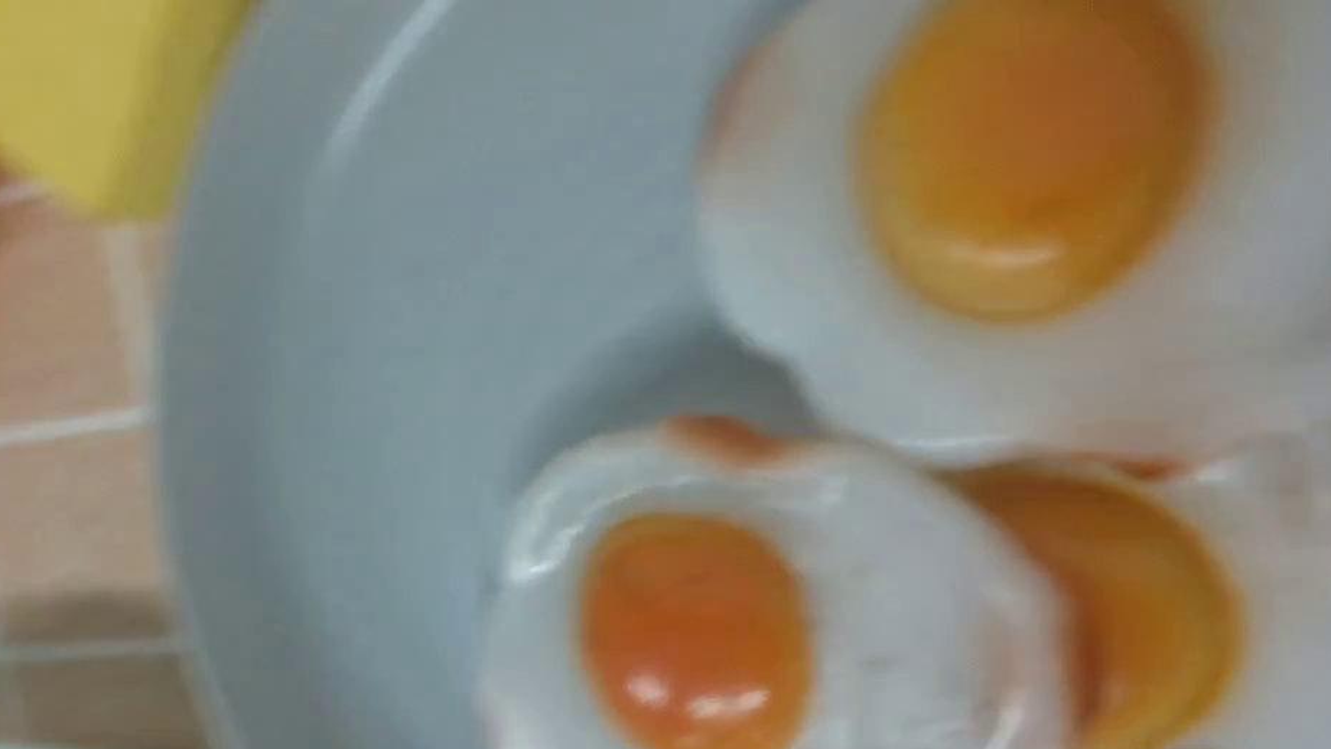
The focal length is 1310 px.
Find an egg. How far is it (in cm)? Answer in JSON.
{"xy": [773, 697], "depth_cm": 16.9}
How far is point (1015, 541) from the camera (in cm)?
15.8
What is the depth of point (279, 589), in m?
0.204
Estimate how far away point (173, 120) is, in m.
0.173
